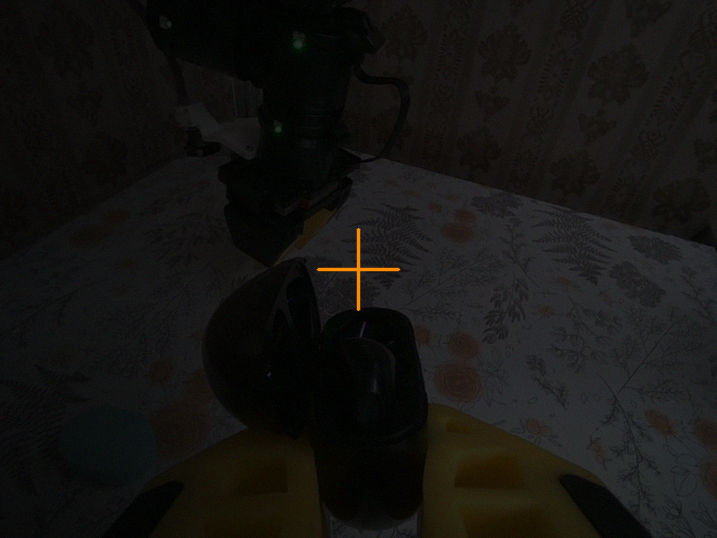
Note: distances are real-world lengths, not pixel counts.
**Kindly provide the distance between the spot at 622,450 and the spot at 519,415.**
0.077m

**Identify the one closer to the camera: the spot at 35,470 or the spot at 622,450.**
The spot at 35,470, I think.

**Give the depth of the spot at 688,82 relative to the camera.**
The depth is 0.512m.

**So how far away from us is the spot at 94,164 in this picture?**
Roughly 0.535m from the viewpoint.

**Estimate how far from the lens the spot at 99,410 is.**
Approximately 0.291m.

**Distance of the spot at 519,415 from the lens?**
That's 0.342m.

